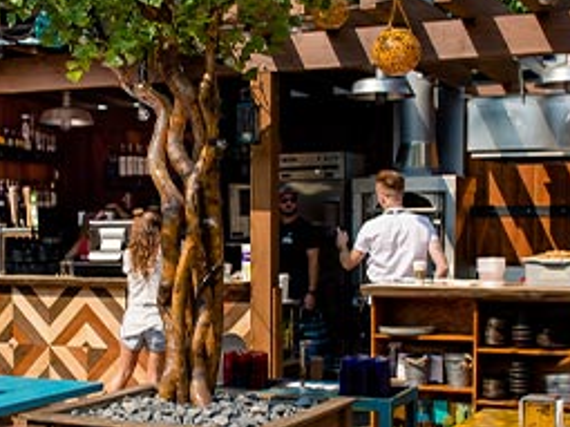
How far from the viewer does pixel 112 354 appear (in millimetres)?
9193

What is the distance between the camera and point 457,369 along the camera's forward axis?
7585 mm

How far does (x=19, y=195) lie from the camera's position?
1231 centimetres

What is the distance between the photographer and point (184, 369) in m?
4.89

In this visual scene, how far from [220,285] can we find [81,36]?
1116mm

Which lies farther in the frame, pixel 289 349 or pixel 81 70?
pixel 289 349

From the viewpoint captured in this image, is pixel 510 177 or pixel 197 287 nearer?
pixel 197 287

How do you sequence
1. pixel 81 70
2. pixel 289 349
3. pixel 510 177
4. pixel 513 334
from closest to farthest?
pixel 81 70 < pixel 513 334 < pixel 289 349 < pixel 510 177

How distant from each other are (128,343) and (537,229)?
14.4 feet

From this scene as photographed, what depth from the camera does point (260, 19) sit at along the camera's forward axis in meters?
4.86

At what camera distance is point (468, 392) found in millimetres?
7593

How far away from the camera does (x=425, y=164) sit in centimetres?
1081

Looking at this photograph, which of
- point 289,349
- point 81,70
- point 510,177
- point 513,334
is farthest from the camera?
point 510,177

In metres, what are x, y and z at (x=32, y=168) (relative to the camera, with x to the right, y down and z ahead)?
(-2.62, -0.47, 12.89)

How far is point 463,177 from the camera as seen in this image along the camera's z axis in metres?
11.0

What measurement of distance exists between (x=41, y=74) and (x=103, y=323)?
197cm

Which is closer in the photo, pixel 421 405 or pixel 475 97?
pixel 421 405

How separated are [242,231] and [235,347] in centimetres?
307

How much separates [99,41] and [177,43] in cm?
30

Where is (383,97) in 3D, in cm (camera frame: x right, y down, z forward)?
(69, -82, 911)

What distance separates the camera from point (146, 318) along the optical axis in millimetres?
7759

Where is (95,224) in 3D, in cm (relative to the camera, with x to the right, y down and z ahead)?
(-151, 9, 989)

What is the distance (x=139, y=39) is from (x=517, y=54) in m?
4.19
